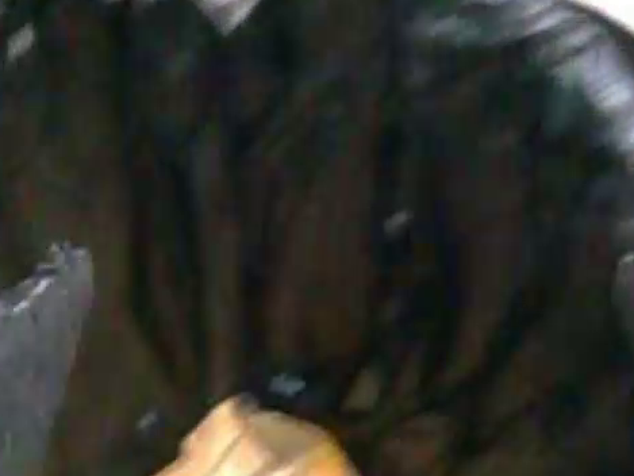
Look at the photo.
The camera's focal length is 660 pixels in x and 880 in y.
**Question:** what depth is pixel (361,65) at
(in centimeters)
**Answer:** About 25.4 centimeters.

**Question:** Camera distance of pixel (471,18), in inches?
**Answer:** About 9.1 inches.

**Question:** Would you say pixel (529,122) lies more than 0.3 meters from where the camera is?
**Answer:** No.

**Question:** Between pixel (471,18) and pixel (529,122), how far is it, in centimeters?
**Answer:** About 3.4 centimeters.

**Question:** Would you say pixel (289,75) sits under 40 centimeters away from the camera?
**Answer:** Yes.

